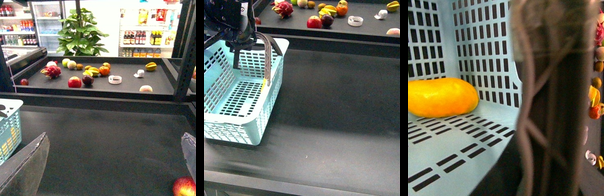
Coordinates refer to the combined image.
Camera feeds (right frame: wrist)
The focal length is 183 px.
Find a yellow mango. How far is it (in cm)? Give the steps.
Location: (436, 96)
Opposite edges: (436, 79), (439, 117)
Apparent span = √((439 - 436)² + (117 - 79)²) = 38 px
Actual span ≈ 6.1 cm
Distance = focal length × actual span / apparent span = 183 × 6.1 / 38 = 29.4 cm
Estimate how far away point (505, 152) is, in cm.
7.9
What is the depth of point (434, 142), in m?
0.225
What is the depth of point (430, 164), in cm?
19.0
